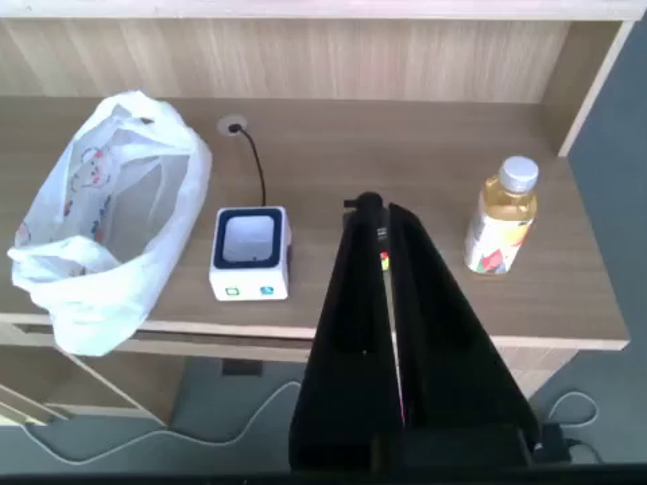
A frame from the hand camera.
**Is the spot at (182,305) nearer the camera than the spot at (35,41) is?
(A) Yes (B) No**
(A)

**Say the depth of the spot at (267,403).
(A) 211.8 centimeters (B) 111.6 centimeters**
(B)

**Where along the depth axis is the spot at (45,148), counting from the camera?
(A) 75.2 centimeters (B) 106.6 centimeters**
(A)

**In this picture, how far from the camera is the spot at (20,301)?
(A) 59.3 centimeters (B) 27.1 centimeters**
(A)

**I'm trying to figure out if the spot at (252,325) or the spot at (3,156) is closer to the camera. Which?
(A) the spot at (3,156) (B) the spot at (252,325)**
(B)

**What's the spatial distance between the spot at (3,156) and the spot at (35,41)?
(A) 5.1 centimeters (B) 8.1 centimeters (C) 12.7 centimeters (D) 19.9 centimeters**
(D)

